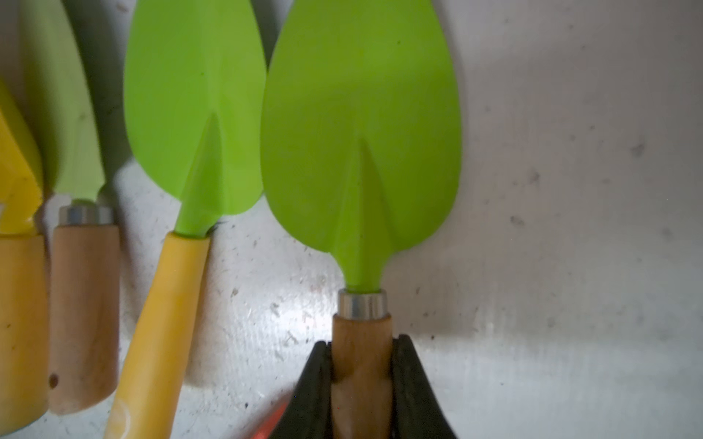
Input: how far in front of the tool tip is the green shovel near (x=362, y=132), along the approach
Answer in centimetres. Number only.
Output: 2.8
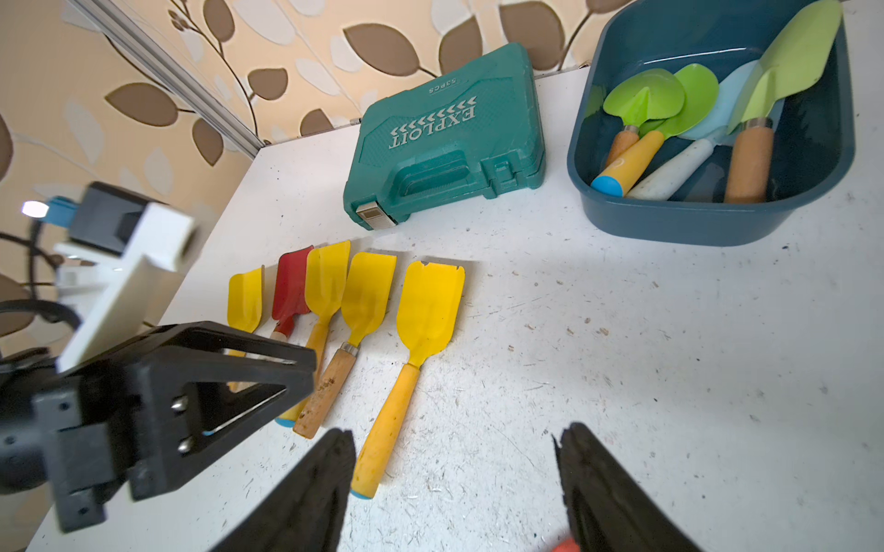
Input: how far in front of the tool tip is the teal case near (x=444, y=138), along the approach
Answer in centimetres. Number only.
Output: 31.5
